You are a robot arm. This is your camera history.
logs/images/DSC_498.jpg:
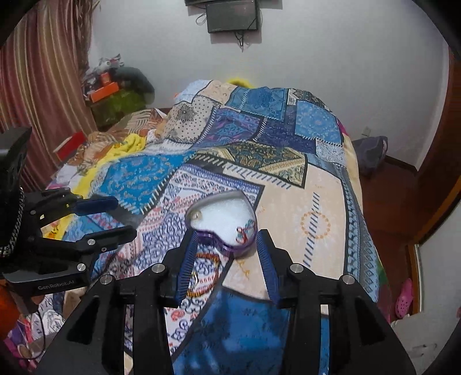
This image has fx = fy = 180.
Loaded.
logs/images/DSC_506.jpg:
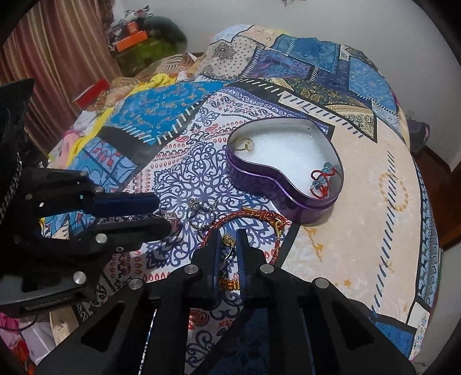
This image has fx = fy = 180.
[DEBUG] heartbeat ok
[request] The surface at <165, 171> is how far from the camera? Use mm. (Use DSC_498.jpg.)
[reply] 378 mm
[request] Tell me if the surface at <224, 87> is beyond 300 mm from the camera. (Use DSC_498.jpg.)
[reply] yes
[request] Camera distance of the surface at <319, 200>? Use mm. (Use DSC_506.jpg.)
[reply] 109 mm
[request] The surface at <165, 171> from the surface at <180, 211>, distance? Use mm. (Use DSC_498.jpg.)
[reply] 138 mm
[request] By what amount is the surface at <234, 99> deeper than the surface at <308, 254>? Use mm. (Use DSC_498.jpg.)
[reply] 497 mm
